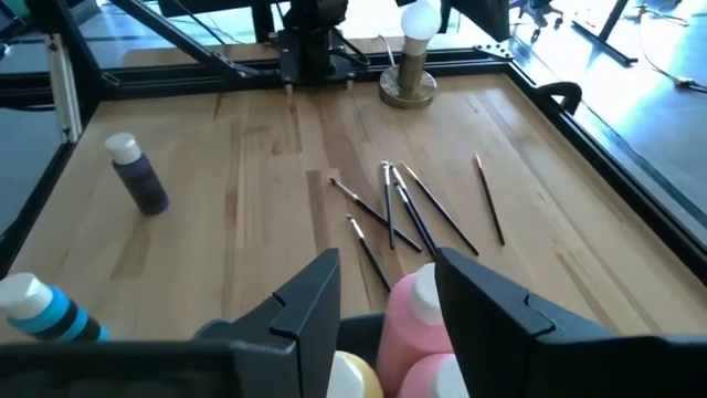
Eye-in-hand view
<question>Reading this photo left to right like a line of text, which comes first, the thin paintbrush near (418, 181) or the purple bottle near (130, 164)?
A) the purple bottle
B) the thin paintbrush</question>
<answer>A)</answer>
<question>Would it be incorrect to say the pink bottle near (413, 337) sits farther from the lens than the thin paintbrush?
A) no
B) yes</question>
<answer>B)</answer>
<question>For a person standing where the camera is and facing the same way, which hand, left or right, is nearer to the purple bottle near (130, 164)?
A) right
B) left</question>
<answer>B)</answer>
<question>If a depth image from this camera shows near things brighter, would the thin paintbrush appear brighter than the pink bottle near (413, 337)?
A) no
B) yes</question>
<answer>A)</answer>
